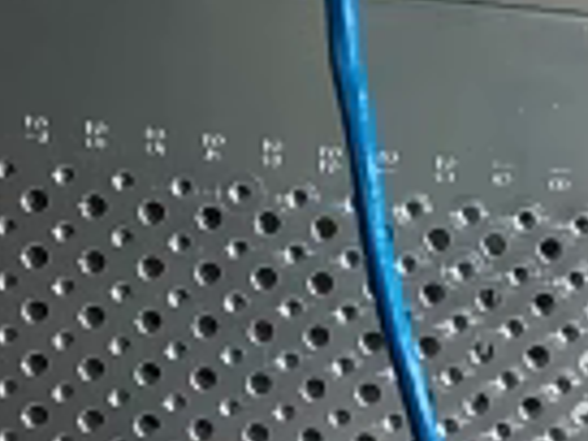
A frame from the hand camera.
### How far away from the viewer does pixel (559, 300) sit, in m?
0.455 m

### How far is pixel (577, 183) from me, looking through this camera, in m?
0.445 m

### How far does pixel (464, 149) lie from the point of view of this shot, in m?
0.447 m

### Could you estimate how far pixel (326, 434) is from the camera, in m?
0.476 m

### Where along the depth axis is pixel (15, 226), counting from the camera, in m?
0.474 m

### distance from pixel (464, 149) to pixel (15, 226), in m?
0.160 m

### What's the as-the-crow-flies distance from pixel (175, 67) to pixel (326, 434), in m?
0.141 m

